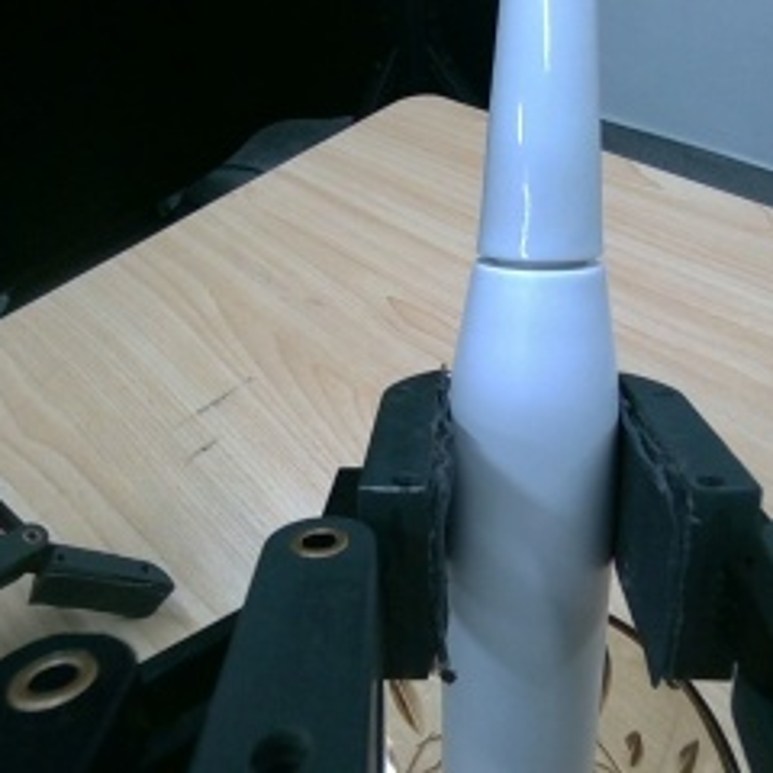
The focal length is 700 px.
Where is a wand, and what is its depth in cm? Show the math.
Pixel: (533, 400)
Opposite edges: (452, 385), (616, 388)
Apparent size = √((616 − 452)² + (388 − 385)²) = 164 px
Physical size ≈ 2.1 cm
Depth = focal length × physical size ÷ apparent size = 700 × 2.1 ÷ 164 = 9.0 cm
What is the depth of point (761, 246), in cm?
36.0
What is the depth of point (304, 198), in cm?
42.8
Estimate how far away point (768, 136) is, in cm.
128.8
